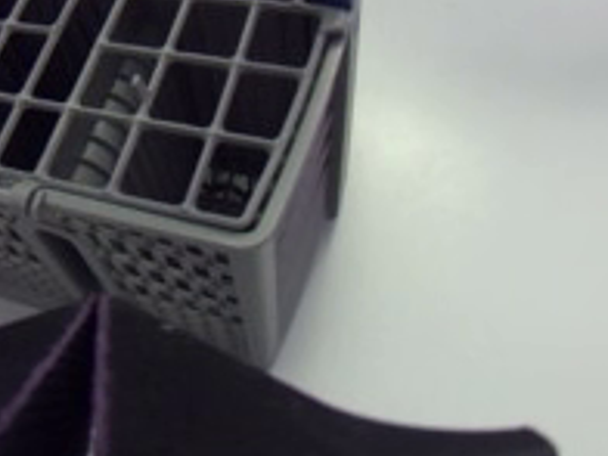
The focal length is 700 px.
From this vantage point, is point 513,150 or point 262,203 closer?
point 262,203

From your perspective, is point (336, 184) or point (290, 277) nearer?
point (290, 277)

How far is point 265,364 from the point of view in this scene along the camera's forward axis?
9.36 inches

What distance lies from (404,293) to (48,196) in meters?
0.148

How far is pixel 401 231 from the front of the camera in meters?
0.272

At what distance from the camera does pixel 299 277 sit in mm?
233

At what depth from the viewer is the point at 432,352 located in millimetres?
251

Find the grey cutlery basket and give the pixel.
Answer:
[72,88]

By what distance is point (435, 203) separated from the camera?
27.7 cm

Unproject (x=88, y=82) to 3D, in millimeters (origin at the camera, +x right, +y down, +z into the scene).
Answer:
(-52, -35, 162)

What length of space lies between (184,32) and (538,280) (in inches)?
6.65

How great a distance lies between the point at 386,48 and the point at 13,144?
0.648 feet

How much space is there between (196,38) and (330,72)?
0.119ft

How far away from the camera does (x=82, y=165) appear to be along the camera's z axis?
167 millimetres

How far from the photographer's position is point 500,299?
0.853ft

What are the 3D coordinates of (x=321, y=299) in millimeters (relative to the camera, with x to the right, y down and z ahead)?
(7, 26, 261)

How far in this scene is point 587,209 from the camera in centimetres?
27.5

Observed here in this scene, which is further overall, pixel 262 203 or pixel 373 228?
pixel 373 228
